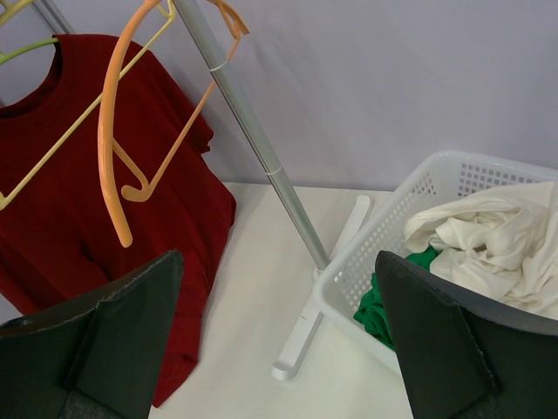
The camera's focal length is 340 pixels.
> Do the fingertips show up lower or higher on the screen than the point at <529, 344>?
higher
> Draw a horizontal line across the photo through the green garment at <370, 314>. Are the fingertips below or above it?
above
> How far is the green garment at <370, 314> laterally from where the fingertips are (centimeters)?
right: 11.2 cm
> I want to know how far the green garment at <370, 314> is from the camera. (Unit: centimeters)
42.1 cm
